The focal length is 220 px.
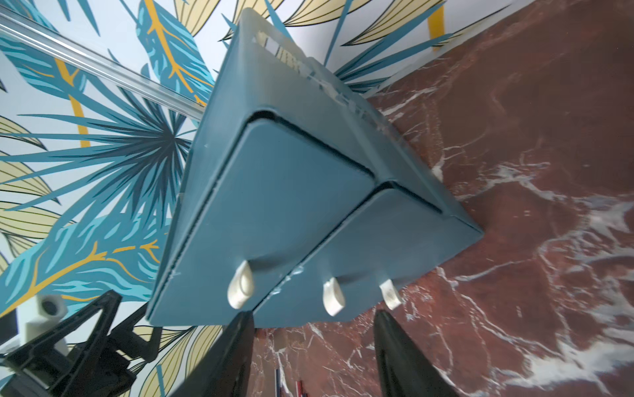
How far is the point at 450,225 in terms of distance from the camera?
0.168 meters

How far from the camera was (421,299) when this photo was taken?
231mm

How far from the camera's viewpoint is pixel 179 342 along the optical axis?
547 millimetres

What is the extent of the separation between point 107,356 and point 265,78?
37.1 centimetres

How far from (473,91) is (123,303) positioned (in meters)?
0.723

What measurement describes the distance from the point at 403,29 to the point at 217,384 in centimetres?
39.4

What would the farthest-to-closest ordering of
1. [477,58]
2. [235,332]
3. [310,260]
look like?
[477,58] → [310,260] → [235,332]

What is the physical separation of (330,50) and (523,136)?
0.939 feet

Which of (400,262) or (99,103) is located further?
(99,103)

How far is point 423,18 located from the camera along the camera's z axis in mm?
291

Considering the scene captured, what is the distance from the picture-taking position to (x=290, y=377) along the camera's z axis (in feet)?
1.170

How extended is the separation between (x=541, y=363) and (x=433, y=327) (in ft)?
0.243

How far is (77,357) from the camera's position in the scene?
20.2cm

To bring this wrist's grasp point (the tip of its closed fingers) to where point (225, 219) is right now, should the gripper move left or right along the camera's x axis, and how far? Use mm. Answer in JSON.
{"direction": "left", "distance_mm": 44}

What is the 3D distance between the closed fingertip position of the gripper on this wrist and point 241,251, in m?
0.059

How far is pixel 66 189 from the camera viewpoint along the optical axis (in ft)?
1.496

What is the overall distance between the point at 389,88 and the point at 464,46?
10.6 centimetres

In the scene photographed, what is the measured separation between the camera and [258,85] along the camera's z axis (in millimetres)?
92

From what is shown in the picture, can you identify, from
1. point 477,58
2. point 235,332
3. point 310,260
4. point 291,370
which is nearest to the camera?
point 235,332

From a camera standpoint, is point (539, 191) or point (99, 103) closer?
point (539, 191)

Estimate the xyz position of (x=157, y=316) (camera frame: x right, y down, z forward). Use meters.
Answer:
(-0.114, 0.084, 0.165)

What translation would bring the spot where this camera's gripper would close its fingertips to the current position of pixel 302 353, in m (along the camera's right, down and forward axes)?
(-0.015, 0.180, 0.253)

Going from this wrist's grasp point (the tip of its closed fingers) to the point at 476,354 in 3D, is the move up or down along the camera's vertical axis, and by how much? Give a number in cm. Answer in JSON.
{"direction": "down", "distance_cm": 7.2}

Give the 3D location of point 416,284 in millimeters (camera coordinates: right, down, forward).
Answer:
(113, 89, 239)

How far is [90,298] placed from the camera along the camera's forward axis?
0.462m

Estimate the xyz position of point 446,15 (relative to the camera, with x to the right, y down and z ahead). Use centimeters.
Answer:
(17.2, -21.3, 28.3)

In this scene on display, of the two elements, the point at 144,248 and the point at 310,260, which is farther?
the point at 144,248
